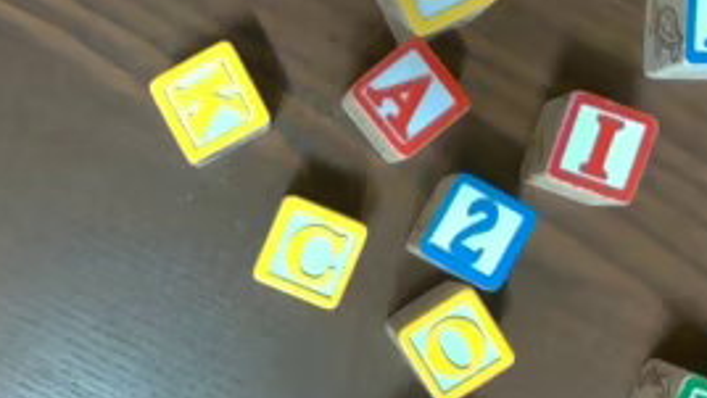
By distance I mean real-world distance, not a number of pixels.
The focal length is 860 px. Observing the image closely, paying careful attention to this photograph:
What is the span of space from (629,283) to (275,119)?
14.0cm

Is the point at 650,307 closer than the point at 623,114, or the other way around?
the point at 623,114

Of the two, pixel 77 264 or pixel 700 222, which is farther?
pixel 700 222

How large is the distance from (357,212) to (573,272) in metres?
0.08

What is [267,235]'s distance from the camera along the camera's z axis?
12.07 inches

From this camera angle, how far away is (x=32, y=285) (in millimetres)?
297

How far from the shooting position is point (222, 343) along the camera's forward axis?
304 millimetres

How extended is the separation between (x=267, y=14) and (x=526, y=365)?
6.16 inches

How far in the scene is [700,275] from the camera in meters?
0.32

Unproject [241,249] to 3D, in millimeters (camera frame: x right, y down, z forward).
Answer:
(-41, 18, 306)

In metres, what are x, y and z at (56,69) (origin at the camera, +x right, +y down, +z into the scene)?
(-0.106, -0.046, 0.299)

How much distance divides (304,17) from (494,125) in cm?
7.8

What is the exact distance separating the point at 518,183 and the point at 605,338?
2.55 inches

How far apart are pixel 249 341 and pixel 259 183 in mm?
57

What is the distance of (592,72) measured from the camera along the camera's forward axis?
0.32 metres

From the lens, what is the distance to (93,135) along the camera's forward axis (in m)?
0.30

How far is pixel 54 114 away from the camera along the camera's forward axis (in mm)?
298

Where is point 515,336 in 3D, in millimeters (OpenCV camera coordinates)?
(57, 50, 316)

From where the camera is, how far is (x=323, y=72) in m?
0.31

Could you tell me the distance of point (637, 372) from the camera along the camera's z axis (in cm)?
32.2
